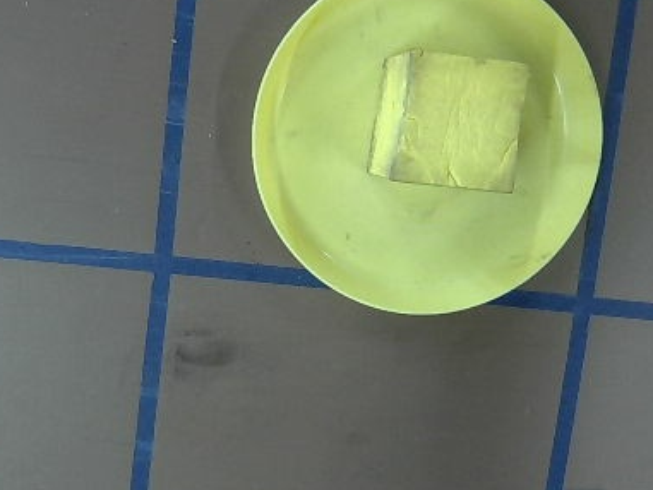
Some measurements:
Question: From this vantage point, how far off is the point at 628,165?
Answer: 45.2 cm.

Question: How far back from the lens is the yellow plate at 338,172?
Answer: 43.0 cm.

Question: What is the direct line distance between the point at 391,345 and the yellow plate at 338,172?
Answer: 10.2 cm.

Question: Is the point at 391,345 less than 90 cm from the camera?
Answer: Yes.

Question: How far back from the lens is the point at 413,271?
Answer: 44.2 cm.

